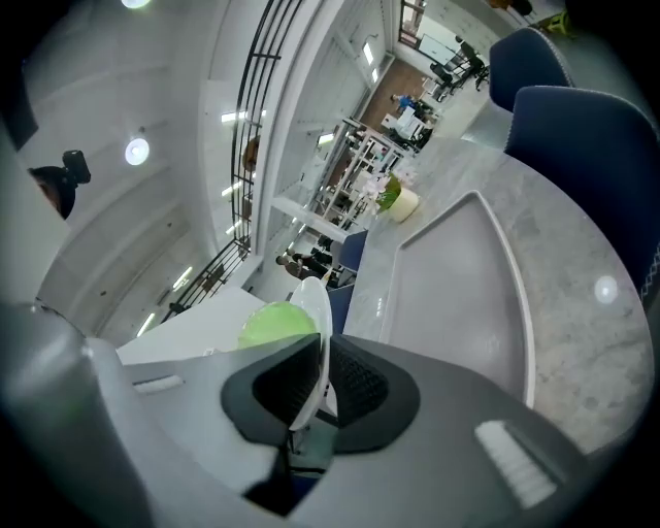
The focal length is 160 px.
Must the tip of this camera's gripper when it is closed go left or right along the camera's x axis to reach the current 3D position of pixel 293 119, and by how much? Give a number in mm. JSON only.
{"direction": "left", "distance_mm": 574}

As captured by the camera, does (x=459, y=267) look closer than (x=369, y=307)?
Yes

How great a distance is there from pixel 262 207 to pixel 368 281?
394.5 cm

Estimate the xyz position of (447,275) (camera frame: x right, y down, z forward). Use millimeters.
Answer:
(224, 31, 249)

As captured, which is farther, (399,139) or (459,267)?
(399,139)

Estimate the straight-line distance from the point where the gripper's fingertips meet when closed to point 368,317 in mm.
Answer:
404

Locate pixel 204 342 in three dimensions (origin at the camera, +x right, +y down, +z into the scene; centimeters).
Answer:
(-211.7, 145.3, 210.7)

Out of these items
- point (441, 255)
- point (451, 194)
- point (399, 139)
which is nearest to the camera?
point (441, 255)

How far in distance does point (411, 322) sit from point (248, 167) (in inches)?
174.73

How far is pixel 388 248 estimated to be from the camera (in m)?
0.592

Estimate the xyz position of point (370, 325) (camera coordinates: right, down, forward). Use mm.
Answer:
(128, 193, 427)

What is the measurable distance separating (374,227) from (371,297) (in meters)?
0.522

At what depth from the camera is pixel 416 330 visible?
256mm

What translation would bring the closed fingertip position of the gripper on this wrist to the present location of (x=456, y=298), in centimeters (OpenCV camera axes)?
(21.9, 1.2, 10.3)

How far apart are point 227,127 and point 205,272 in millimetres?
4750

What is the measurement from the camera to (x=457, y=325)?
18.4cm

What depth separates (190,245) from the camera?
5585 mm

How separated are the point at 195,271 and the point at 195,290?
138.15 inches

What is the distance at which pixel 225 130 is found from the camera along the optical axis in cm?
343.4

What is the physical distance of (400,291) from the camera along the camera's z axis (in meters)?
0.360

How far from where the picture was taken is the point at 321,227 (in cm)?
358.0

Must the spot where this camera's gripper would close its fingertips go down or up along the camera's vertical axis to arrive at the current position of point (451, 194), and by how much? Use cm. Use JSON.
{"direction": "up", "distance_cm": 23.2}

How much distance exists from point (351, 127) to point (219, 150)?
4340mm

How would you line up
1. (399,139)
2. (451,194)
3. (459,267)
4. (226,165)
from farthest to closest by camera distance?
(226,165), (399,139), (451,194), (459,267)

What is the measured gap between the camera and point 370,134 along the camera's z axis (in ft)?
6.663

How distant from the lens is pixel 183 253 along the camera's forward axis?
17.353 feet

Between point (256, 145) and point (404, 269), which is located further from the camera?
point (256, 145)
